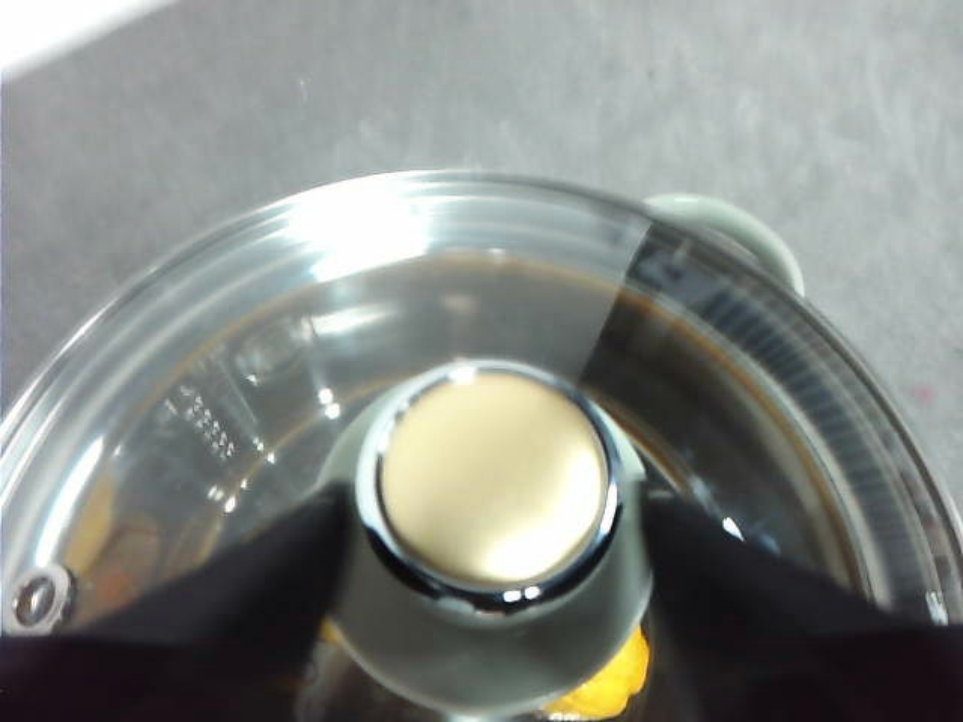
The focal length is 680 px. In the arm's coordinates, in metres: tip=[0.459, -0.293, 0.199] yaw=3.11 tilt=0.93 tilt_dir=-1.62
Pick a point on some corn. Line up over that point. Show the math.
Corn: pixel (602, 695)
Spot straight below the gripper: (492, 500)
Offset right in the picture ≈ 0.036 m
Offset up in the picture ≈ -0.023 m
Picture right, in the arm's axes = (cos(yaw), sin(yaw)) = (cos(3.11), sin(3.11)) = (-1.000, 0.032)
Picture up, in the arm's axes = (-sin(yaw), cos(yaw)) = (-0.032, -1.000)
Move = offset right · picture right + offset up · picture up = 0.036 · (-1.000, 0.032) + (-0.023) · (-0.032, -1.000) = (-0.035, 0.024) m
Target = tip + move = (0.459, -0.293) + (-0.035, 0.024) = (0.424, -0.269) m
Distance to move = √((-0.035)² + 0.024²) = 0.042 m
Lined up to begin with (within 0.02 m)? 0.042 ≥ 0.02, so no
